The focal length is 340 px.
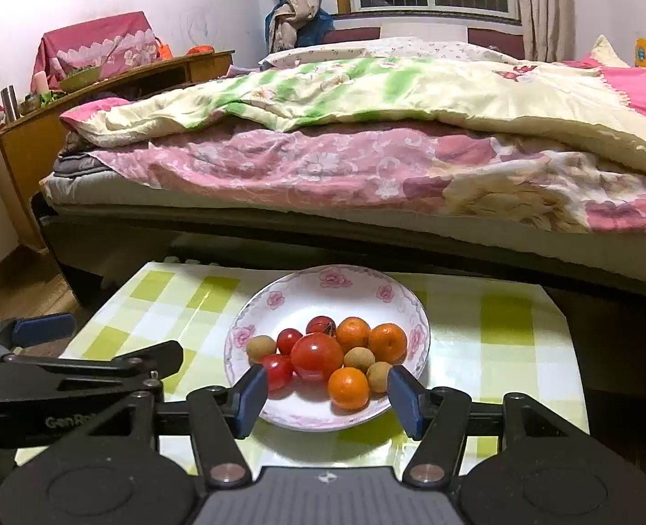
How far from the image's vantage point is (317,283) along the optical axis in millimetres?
345

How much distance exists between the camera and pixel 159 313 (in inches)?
14.84

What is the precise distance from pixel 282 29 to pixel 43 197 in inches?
89.24

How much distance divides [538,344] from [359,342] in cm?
16.9

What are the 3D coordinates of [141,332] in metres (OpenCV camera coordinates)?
(-0.215, 0.078, 0.355)

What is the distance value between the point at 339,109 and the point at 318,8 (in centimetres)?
258.1

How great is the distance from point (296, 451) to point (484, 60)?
988 mm

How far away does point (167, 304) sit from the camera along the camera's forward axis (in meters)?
0.388

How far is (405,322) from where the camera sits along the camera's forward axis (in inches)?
11.48

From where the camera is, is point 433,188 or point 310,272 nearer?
point 433,188

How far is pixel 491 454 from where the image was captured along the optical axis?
195mm

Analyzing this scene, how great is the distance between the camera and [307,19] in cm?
213.1

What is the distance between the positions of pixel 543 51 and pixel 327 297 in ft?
7.950

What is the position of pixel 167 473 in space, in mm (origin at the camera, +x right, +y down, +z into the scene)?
(-29, 38, 48)

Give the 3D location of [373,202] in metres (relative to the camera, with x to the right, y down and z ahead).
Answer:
(0.044, -0.054, 0.294)

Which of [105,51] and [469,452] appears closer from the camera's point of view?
[469,452]

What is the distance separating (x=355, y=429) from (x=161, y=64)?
1.565 m

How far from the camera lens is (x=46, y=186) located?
61.2 cm

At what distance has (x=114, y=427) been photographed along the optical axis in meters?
0.067

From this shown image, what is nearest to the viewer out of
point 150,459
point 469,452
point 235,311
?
point 150,459

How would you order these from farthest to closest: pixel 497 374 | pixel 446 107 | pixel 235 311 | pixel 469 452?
pixel 235 311 → pixel 446 107 → pixel 497 374 → pixel 469 452

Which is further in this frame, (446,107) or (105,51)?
(105,51)

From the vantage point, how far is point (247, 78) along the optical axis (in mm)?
459
